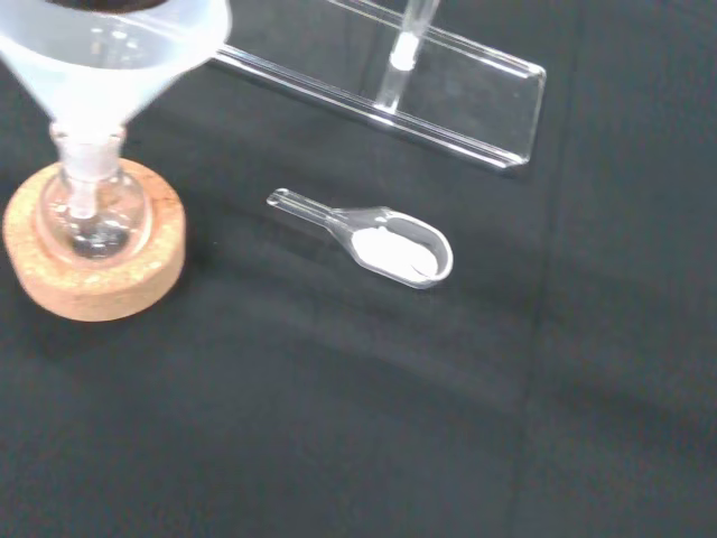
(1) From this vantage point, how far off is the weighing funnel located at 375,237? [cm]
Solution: 38 cm
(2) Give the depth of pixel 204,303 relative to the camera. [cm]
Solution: 35 cm
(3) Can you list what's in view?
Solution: There is a funnel in a round glass flask on a cork ring, a clear scoop-like dish holding white powder, and a clear plastic stand, all on a dark surface.
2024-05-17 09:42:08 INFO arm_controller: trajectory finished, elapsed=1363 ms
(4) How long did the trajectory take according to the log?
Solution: The trajectory took 1363 ms.
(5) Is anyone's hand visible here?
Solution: No, none is visible.
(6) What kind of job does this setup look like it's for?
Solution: It looks like a lab task of transferring a white powder into a small glass flask.
